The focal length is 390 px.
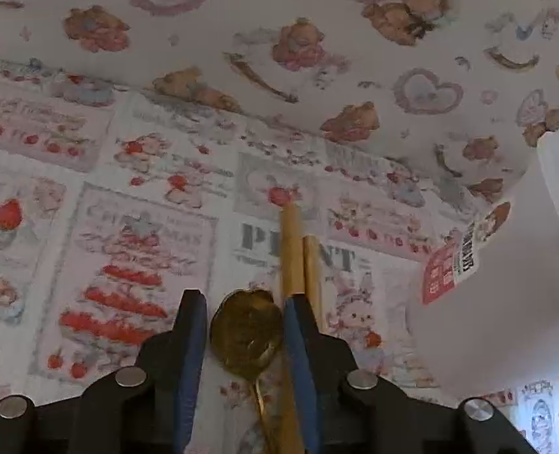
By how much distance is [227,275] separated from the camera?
0.469 ft

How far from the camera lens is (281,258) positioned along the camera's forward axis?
0.511ft

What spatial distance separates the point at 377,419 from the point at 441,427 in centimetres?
1.7

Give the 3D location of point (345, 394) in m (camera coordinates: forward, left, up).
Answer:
(0.078, -0.015, -0.036)

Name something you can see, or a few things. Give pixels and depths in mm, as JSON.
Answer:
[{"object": "gold spoon", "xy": [245, 332], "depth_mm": 125}]

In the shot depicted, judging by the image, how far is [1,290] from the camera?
102 millimetres

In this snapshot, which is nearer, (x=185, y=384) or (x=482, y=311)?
(x=185, y=384)

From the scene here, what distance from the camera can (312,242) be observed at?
0.542 feet

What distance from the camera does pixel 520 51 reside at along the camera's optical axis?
150 mm

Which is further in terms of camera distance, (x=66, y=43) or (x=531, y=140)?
(x=531, y=140)

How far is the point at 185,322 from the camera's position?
0.322 feet

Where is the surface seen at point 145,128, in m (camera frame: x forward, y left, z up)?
(0.159, 0.058, 0.043)

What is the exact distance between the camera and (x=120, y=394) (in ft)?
0.228

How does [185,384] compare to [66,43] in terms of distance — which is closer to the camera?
[185,384]

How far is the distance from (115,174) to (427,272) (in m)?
0.140

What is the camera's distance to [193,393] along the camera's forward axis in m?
0.086

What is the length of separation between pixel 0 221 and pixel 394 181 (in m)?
0.193

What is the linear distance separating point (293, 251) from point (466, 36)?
4.78 inches
